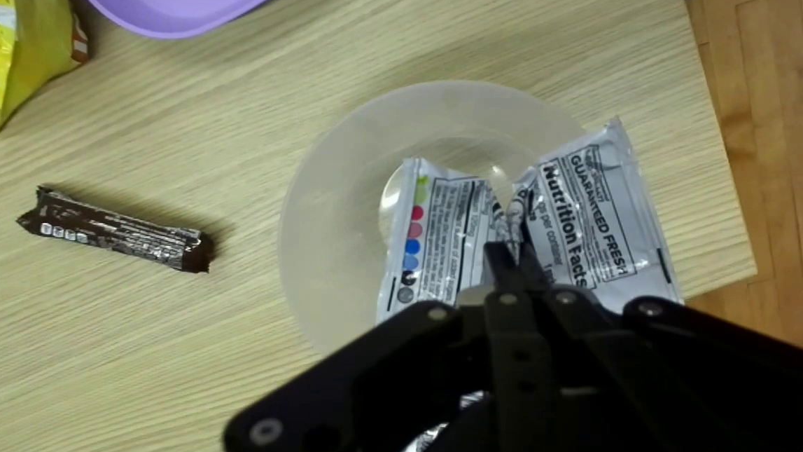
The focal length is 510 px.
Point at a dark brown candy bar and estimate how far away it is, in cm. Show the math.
Pixel: (64, 218)
Edges: (34, 209), (210, 259)
Apparent size = √((210 - 34)² + (259 - 209)²) = 183 px
Actual size ≈ 12.6 cm
Depth = focal length · actual size / apparent size = 510 · 12.6 / 183 = 35.1 cm
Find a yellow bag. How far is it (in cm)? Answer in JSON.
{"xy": [23, 35], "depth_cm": 28.1}
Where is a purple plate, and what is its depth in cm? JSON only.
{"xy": [169, 7], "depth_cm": 33.7}
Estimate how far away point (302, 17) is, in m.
0.339
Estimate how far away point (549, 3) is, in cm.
32.9
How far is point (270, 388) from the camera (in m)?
0.423
